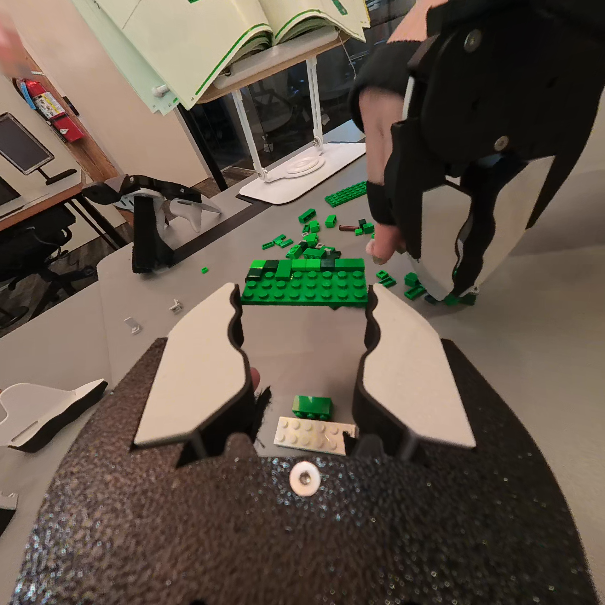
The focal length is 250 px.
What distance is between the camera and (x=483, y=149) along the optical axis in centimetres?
11.4

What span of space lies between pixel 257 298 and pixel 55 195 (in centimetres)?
158.2

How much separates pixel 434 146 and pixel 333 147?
471mm

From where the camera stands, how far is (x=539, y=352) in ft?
0.492

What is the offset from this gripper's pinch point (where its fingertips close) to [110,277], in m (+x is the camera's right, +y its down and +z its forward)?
(-0.301, -0.030, 0.253)

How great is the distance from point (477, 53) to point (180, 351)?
149 mm

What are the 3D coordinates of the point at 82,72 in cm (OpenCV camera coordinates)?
(-212.3, -222.0, 244.5)

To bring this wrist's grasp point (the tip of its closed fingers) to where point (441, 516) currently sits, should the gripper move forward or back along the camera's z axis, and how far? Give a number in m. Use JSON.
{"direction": "back", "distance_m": 0.099}

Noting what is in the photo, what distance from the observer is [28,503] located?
0.679 feet

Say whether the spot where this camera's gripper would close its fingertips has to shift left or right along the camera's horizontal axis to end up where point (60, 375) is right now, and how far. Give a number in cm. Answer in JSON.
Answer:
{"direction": "left", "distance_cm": 29.7}

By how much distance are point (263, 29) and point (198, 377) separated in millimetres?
391

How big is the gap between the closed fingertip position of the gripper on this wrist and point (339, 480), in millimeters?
104

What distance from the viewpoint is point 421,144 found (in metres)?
0.113

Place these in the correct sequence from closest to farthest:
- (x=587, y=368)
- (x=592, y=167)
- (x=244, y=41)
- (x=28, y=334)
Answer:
(x=587, y=368)
(x=592, y=167)
(x=244, y=41)
(x=28, y=334)

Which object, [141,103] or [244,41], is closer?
[244,41]

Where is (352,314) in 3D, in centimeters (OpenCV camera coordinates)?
(4.1, 1.0, 21.0)

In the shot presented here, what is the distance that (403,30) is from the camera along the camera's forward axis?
4.93 inches

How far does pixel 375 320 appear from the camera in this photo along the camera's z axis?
0.322 feet

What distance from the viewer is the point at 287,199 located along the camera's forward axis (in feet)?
1.317

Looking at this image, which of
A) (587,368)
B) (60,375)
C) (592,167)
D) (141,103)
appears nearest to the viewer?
(587,368)

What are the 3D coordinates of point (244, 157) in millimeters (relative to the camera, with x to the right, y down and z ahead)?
(-822, -2058, 3608)

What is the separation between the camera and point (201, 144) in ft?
4.393

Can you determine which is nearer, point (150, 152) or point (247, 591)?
point (247, 591)

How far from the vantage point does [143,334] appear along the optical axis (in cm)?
27.2

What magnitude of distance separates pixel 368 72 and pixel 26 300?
135.11 inches

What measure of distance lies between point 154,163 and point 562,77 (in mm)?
3940

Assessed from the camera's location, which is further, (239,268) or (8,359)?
(8,359)
